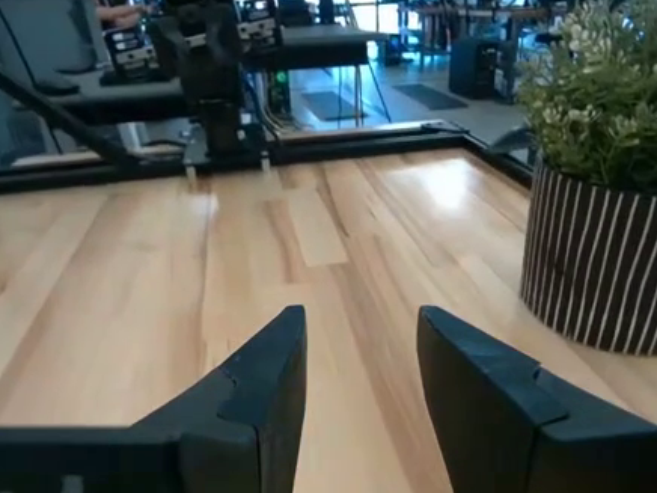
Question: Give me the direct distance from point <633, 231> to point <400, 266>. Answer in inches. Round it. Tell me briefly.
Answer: My estimate is 8 in.

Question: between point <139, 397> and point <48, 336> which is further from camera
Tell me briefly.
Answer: I think point <48, 336>.

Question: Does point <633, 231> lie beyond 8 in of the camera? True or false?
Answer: True

